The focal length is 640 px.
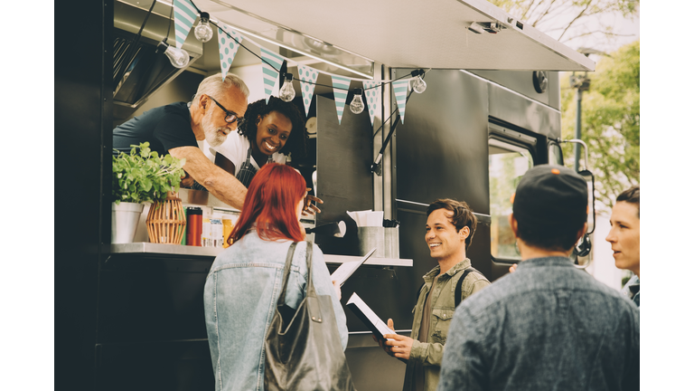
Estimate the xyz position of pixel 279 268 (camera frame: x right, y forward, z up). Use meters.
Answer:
(-0.31, 2.91, -0.33)

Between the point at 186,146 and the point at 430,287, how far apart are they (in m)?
1.95

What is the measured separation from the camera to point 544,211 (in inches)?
77.4

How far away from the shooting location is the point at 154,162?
3.82 meters

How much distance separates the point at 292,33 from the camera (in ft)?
17.0

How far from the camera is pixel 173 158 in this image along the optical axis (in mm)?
3930

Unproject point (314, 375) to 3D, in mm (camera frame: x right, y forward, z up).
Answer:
(-138, 2682, -749)

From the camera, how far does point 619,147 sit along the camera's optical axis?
17188 millimetres

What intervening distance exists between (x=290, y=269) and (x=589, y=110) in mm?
15831

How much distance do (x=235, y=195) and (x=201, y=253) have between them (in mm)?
831

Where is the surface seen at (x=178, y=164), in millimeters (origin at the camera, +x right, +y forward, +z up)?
(-1036, 3945, 192)

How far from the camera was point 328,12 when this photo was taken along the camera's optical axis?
4.56m

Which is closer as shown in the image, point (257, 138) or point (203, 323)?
point (203, 323)

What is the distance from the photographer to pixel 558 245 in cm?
197

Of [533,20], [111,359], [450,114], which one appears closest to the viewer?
[111,359]

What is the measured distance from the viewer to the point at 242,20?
4848 mm

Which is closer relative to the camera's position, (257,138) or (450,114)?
(257,138)

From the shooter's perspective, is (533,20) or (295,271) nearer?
(295,271)

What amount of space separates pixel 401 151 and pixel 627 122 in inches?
503

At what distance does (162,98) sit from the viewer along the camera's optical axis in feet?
14.1

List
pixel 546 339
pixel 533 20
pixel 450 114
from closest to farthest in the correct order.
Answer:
pixel 546 339, pixel 450 114, pixel 533 20

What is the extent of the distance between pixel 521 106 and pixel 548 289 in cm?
676

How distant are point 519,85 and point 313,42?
3787 millimetres
